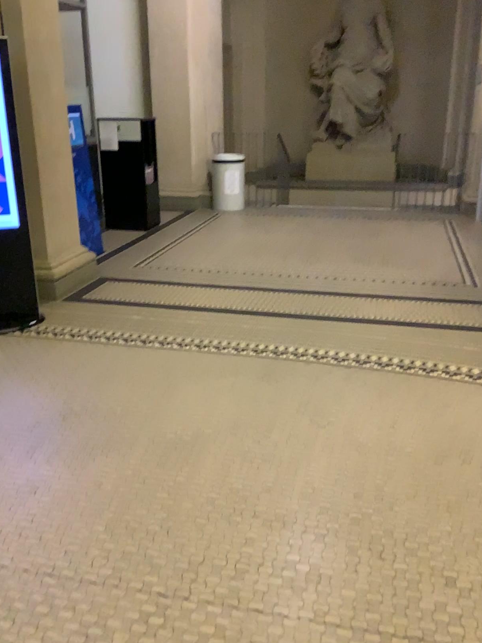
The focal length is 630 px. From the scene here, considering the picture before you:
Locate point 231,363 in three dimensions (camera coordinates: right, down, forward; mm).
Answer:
(-59, 246, 3683)

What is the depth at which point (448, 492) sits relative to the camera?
2507 millimetres

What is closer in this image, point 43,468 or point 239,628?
point 239,628

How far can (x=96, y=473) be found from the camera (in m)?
2.64

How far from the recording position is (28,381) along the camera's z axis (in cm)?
348

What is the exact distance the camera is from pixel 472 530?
2.29 metres

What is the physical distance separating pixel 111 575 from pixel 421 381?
2.06 m

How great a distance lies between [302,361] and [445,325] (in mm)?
1206

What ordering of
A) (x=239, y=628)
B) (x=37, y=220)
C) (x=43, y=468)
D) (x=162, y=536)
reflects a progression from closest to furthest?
(x=239, y=628), (x=162, y=536), (x=43, y=468), (x=37, y=220)

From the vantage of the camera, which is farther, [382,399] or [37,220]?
[37,220]

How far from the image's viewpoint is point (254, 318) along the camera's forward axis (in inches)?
172

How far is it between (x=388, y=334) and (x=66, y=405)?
210cm

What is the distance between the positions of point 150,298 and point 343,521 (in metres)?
2.80

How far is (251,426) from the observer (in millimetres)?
3003

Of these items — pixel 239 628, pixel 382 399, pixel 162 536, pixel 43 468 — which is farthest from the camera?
pixel 382 399

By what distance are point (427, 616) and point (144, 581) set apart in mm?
876

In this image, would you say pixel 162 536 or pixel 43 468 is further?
pixel 43 468

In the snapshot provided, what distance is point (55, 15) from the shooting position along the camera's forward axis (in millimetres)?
4568

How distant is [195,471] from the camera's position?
2651 mm

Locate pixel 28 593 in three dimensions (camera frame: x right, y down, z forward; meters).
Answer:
(-0.67, 0.85, 2.00)

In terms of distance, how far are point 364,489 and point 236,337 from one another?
170 centimetres

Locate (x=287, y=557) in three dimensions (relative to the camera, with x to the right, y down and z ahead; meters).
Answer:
(0.16, 0.79, 2.16)

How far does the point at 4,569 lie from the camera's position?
6.89ft
